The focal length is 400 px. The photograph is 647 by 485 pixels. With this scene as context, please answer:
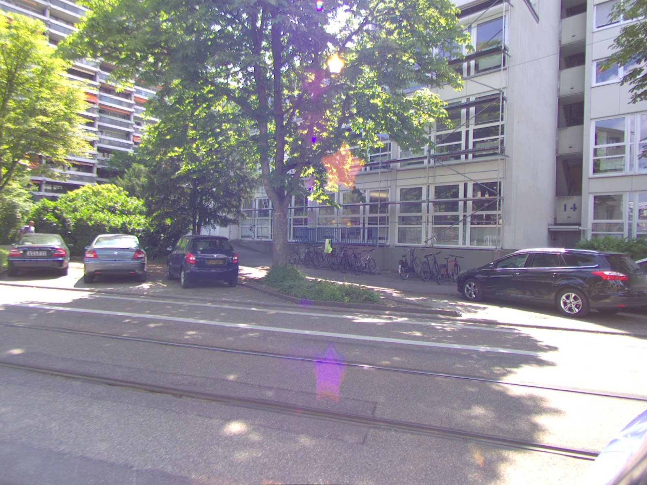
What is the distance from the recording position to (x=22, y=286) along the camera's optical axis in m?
10.7

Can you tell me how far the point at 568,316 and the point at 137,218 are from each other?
18973 mm

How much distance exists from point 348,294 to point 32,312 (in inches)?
249

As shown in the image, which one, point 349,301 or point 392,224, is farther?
point 392,224

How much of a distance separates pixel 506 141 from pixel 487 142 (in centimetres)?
112

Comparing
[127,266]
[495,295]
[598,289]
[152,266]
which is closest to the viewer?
[598,289]

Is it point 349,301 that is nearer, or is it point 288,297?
point 349,301

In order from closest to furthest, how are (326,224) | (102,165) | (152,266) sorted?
(152,266) → (326,224) → (102,165)

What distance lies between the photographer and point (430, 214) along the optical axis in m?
19.4

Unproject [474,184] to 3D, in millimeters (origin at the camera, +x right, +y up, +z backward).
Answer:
(6674, 2491, -18104)

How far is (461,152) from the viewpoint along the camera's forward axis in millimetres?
18094

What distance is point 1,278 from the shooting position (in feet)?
39.9

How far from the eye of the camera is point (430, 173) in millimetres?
19287

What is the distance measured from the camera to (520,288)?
33.4 feet

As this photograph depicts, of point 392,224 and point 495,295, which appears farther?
point 392,224

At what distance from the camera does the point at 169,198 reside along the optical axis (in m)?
17.5

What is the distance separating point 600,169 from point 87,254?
957 inches

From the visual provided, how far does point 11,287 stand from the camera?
1044 centimetres

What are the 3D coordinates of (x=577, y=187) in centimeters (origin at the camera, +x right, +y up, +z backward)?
(1576, 330, -2571)

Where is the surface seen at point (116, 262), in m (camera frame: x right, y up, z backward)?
(-6.08, -0.56, -11.52)

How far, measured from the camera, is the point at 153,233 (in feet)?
61.7

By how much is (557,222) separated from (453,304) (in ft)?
54.0

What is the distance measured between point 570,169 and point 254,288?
75.8 ft
